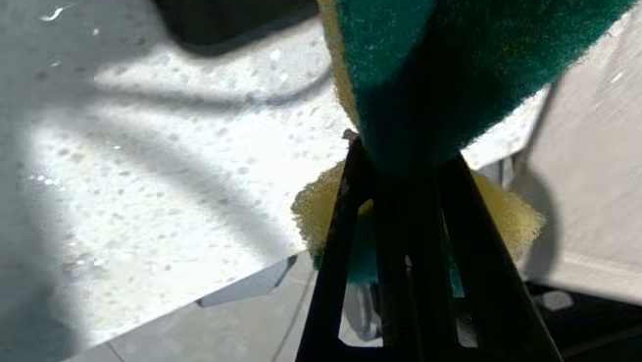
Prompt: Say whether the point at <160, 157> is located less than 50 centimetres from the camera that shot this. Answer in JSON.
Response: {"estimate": true}

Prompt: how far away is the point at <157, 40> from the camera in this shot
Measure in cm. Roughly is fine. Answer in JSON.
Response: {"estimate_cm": 22}

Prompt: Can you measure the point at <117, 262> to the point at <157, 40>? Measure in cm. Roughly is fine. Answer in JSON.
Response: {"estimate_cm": 9}

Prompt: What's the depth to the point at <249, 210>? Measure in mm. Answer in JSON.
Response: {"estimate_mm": 263}

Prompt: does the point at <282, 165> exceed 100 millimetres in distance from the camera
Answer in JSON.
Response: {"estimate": true}

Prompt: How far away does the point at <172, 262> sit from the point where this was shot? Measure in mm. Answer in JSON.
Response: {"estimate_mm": 265}

